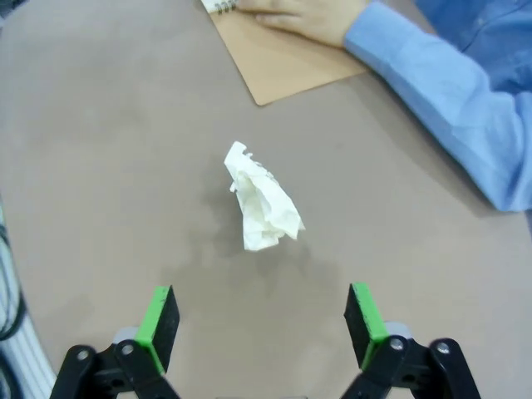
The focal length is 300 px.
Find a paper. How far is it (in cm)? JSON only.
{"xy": [270, 215], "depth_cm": 23.8}
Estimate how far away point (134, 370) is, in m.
0.08
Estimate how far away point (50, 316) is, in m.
0.24
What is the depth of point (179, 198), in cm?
26.8
